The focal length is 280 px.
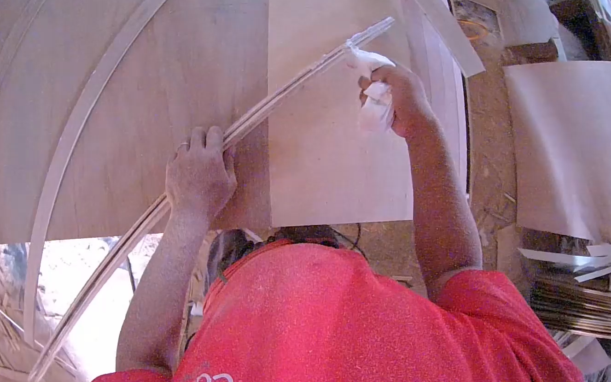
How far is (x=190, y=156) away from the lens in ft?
1.250

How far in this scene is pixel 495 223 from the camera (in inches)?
60.76

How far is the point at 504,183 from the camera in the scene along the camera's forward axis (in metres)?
1.460

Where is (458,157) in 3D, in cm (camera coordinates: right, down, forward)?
(32.2, -8.0, 53.7)

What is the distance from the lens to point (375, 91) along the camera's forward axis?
38.0 centimetres

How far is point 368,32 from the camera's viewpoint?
1.412ft

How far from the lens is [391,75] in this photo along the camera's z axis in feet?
1.194

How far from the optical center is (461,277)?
319mm

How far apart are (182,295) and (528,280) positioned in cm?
233.9

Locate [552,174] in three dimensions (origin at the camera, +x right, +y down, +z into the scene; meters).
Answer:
(1.572, -0.176, 1.301)

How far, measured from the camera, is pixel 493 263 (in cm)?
156.6

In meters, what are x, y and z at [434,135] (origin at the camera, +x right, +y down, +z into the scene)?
(0.177, -0.082, 0.362)

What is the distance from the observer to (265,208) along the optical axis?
47.3cm

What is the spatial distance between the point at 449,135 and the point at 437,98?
3.12 inches
